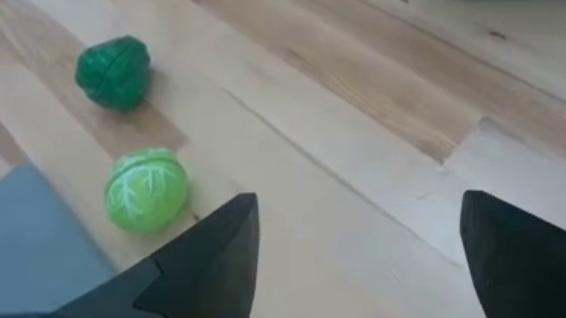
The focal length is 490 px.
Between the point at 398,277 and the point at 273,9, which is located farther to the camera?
the point at 273,9

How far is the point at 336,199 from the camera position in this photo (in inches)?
11.75

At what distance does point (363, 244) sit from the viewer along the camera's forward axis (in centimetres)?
28.1

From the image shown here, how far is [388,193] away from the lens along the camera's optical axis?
0.955 feet

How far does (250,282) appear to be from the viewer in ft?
0.32

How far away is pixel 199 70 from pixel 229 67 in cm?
2.5

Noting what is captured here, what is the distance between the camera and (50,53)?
16.97 inches

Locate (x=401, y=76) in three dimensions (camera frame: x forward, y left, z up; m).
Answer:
(0.327, -0.081, 0.056)

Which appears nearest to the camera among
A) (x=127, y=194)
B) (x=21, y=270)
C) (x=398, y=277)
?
(x=398, y=277)

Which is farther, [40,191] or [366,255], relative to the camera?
[40,191]

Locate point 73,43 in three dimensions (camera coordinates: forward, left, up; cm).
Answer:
(43.0, 18.1, 10.1)

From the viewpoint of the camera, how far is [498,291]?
0.09m

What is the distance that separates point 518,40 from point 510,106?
54 millimetres

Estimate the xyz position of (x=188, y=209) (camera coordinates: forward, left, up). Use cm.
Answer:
(32.2, 6.0, -3.2)

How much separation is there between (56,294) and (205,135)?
132 mm

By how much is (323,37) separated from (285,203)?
0.437 feet

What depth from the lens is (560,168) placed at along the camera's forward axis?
0.27m

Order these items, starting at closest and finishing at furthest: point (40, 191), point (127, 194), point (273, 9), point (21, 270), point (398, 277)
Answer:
1. point (398, 277)
2. point (127, 194)
3. point (21, 270)
4. point (40, 191)
5. point (273, 9)

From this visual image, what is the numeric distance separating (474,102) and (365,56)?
3.25 inches

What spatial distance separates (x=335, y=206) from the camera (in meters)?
0.30

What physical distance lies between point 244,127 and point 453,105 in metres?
0.14

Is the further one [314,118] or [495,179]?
[314,118]

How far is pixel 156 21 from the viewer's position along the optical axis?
0.42 m
